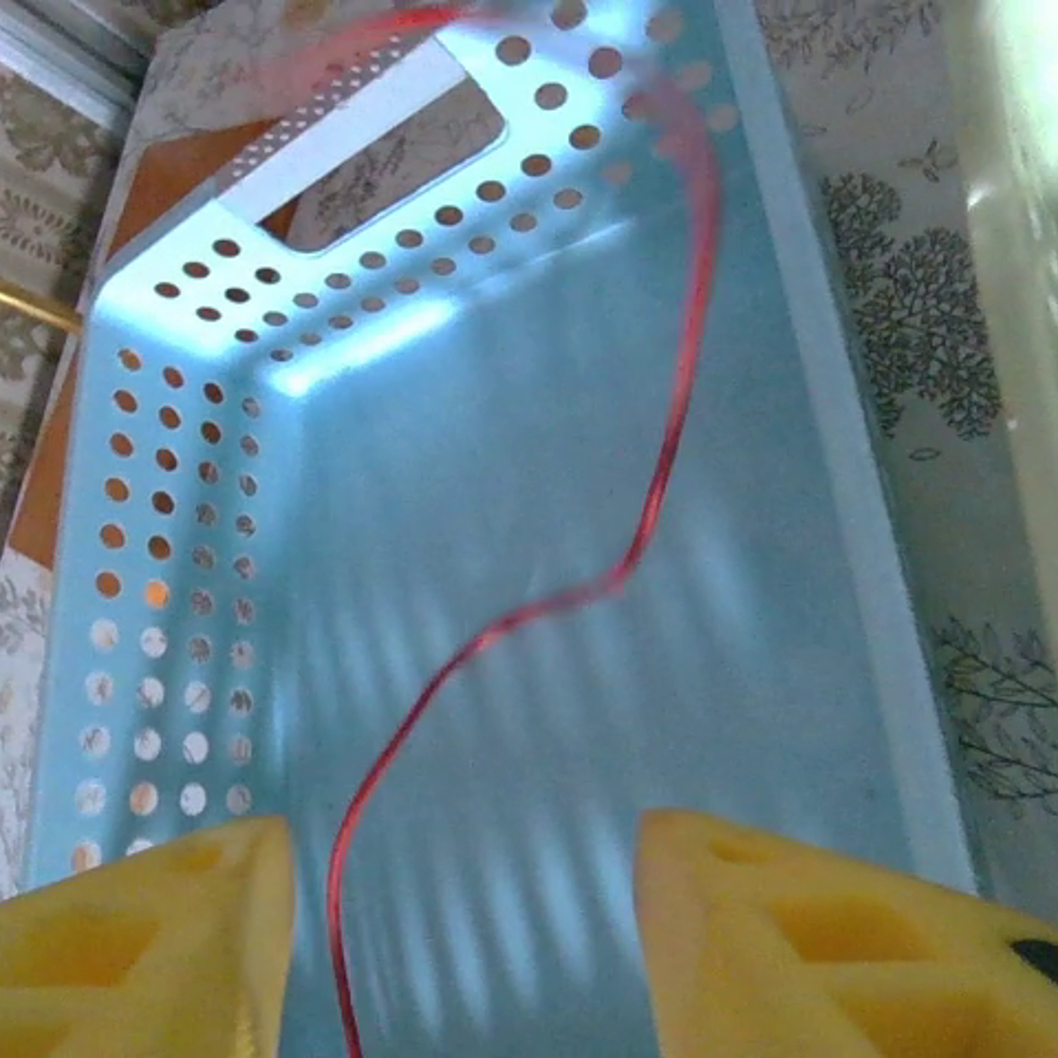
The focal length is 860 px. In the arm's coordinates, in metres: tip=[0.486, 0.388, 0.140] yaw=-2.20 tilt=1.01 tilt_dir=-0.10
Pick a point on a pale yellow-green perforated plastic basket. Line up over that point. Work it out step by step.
Pale yellow-green perforated plastic basket: at (1052, 76)
Going straight down, the gripper lands at: (815, 854)
Error right in the image ~ 0.074 m
Error up in the image ~ 0.108 m
Image right, in the arm's axes = (cos(yaw), sin(yaw)) = (cos(-2.20), sin(-2.20)) = (-0.589, -0.808)
Image up, in the arm's axes = (-sin(yaw), cos(yaw)) = (0.808, -0.589)
Move = error right * image right + error up * image up = 0.074 * (-0.589, -0.808) + 0.108 * (0.808, -0.589) = (0.044, -0.123) m
Goal = tip + move = (0.486, 0.388) + (0.044, -0.123) = (0.530, 0.265) m
Distance to move = sqrt(0.044**2 + (-0.123)**2) = 0.131 m
Lined up before the move (within 0.02 m)? 0.131 >= 0.02, so no
